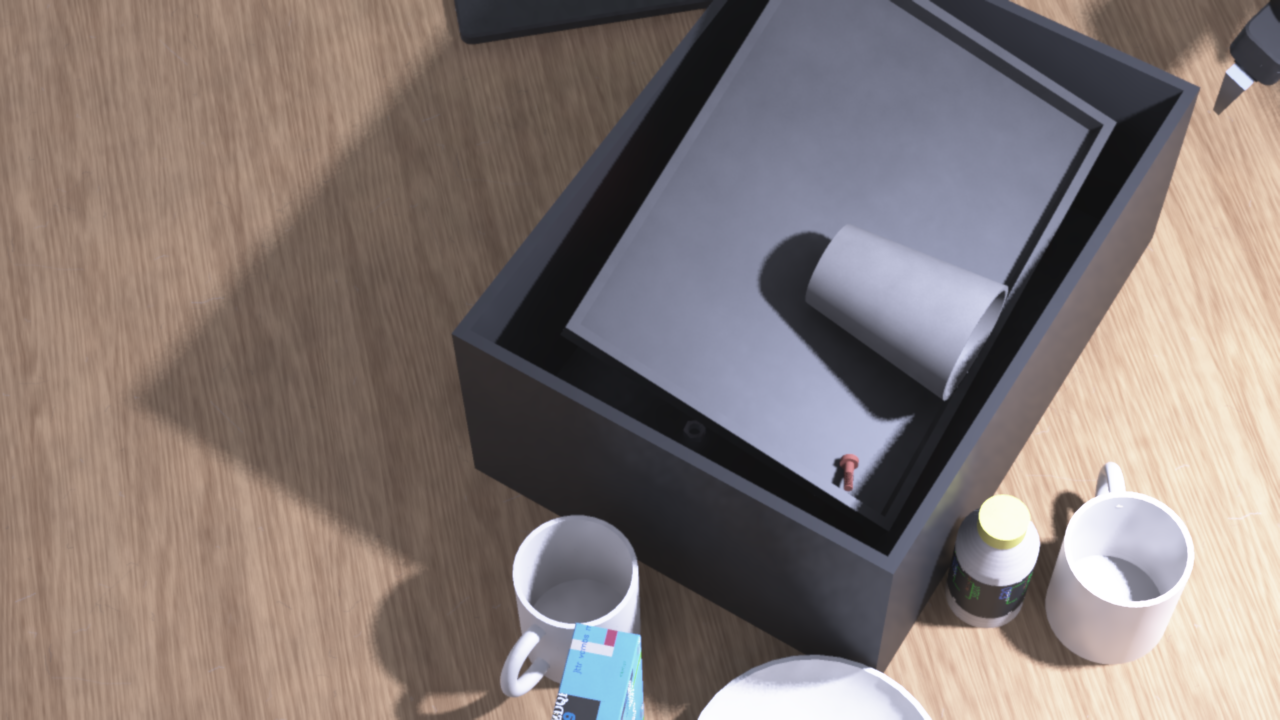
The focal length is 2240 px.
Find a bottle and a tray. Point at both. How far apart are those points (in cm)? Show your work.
Bottle: pixel (992, 563), depth ≈ 134.9 cm
Tray: pixel (775, 197), depth ≈ 140.6 cm
Gap in the image plane ≈ 25.8 cm
Depth gap = 140.6 - 134.9 = 5.7 cm
Distance = √(gap in the image plane² + depth gap²) = √(25.8² + 5.7²) = 26.4 cm
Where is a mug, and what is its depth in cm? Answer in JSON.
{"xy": [568, 590], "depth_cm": 143.0}
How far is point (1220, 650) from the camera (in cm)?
140.5
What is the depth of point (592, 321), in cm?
136.5
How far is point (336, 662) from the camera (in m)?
1.412
